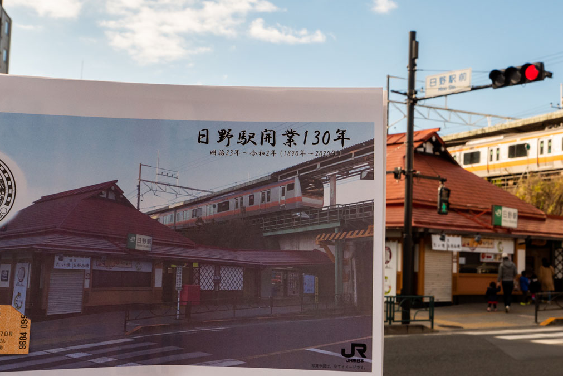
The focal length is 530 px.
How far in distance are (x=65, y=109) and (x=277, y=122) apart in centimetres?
62

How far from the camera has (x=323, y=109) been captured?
1.61 m

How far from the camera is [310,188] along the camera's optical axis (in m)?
1.59

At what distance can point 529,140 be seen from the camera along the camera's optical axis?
102 ft

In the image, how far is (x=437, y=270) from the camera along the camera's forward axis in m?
18.7

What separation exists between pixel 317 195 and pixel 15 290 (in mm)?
901

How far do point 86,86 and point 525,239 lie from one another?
873 inches

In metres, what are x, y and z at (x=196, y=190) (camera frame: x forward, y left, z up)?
(1.55, 0.25, -0.01)

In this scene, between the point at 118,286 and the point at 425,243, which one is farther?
the point at 425,243

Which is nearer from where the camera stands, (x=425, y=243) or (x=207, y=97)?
(x=207, y=97)

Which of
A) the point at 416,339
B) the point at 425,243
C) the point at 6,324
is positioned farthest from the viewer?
the point at 425,243

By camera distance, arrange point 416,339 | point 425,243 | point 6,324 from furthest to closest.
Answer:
point 425,243 → point 416,339 → point 6,324

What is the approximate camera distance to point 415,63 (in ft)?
43.3

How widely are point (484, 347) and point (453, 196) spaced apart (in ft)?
36.1

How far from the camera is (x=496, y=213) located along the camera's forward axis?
19.4 m

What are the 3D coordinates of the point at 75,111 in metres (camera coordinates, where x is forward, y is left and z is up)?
(1.56, 0.61, 0.22)

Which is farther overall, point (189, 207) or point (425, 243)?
point (425, 243)

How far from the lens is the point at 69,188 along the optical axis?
1.52 meters

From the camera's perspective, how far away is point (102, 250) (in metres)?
1.53

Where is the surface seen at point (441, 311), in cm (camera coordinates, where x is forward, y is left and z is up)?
(1740, -520, -398)

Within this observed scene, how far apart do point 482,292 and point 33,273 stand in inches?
808

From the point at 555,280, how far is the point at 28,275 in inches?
1017

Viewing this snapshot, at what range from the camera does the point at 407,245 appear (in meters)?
14.0
